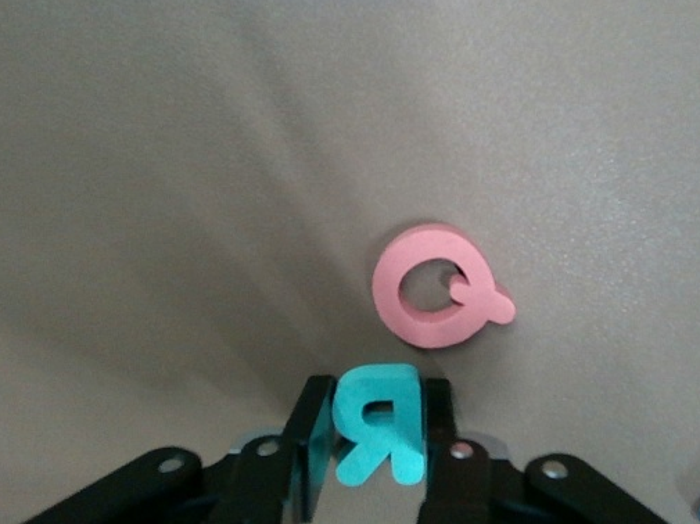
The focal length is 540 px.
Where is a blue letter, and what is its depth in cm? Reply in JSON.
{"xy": [384, 431], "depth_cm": 14.9}
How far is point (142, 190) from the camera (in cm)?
14.5
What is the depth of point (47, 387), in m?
0.156
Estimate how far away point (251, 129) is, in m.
0.141
